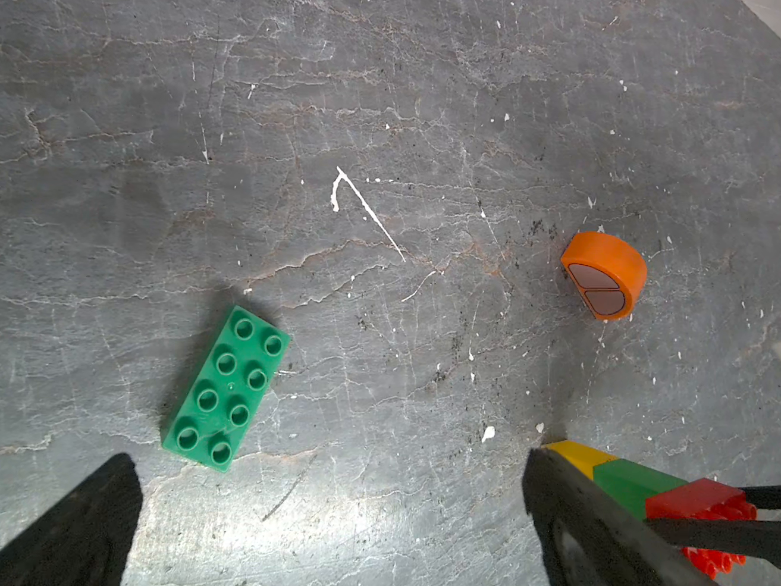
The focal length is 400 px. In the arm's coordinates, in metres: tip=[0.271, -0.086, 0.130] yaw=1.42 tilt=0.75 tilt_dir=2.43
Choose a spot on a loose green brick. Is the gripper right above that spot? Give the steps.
Loose green brick: pixel (225, 386)
Where the gripper would land: (242, 403)
Offset right in the picture ≈ -0.007 m
Offset up in the picture ≈ 0.007 m
Picture right, in the arm's axes = (cos(yaw), sin(yaw)) = (cos(1.42), sin(1.42)) = (0.150, 0.989)
Picture up, in the arm's axes = (-sin(yaw), cos(yaw)) = (-0.989, 0.150)
Move = offset right × picture right + offset up × picture up = -0.007 × (0.150, 0.989) + 0.007 × (-0.989, 0.150) = (-0.008, -0.006) m
New position = tip + move = (0.271, -0.086) + (-0.008, -0.006) = (0.263, -0.092) m
Distance to move = √((-0.008)² + (-0.006)²) = 0.010 m
Lined up (within 0.02 m)? 0.010 < 0.02, so yes
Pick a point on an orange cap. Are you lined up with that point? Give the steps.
Orange cap: pixel (605, 276)
Where the gripper would land: (242, 403)
Offset right in the picture ≈ 0.270 m
Offset up in the picture ≈ 0.063 m
Picture right, in the arm's axes = (cos(yaw), sin(yaw)) = (cos(1.42), sin(1.42)) = (0.150, 0.989)
Picture up, in the arm's axes = (-sin(yaw), cos(yaw)) = (-0.989, 0.150)
Move = offset right × picture right + offset up × picture up = 0.270 × (0.150, 0.989) + 0.063 × (-0.989, 0.150) = (-0.022, 0.276) m
New position = tip + move = (0.271, -0.086) + (-0.022, 0.276) = (0.249, 0.190) m
Distance to move = √((-0.022)² + 0.276²) = 0.277 m
Lined up (within 0.02 m)? 0.277 ≥ 0.02, so no
